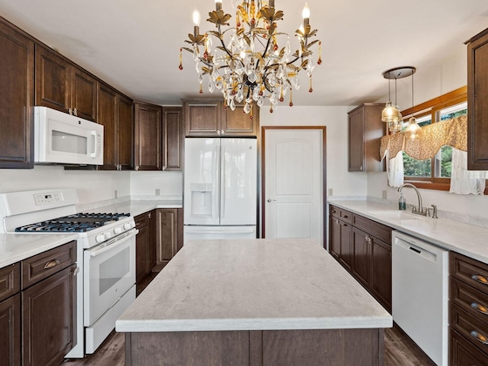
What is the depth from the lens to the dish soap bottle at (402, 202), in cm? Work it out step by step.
Edge pixels: (402, 192), (402, 210)
Actual size parallel to the image plane: about 20.4 cm
Size in pixels = 210 - 192 = 18 px
Focal length: about 270 px
Distance = focal length * actual size / size in pixels = 270 * 20.4 / 18 = 306.0 cm
